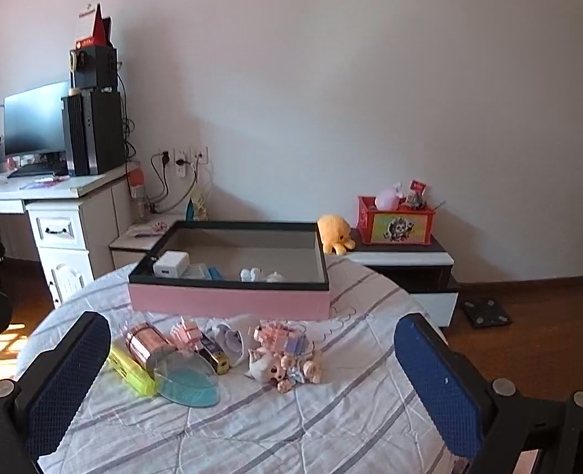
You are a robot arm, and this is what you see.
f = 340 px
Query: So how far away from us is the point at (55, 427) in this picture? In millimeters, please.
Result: 62mm
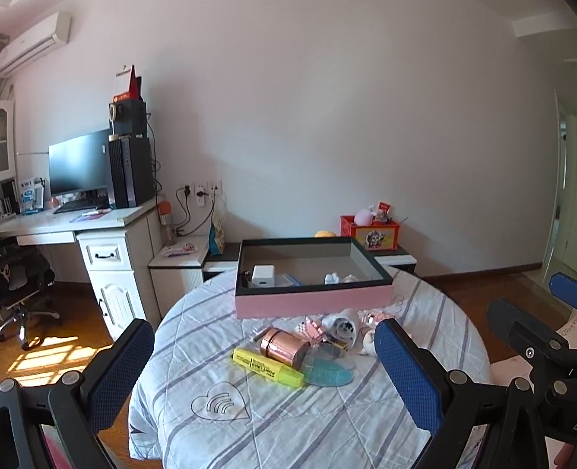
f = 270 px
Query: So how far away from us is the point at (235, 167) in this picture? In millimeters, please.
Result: 1511mm
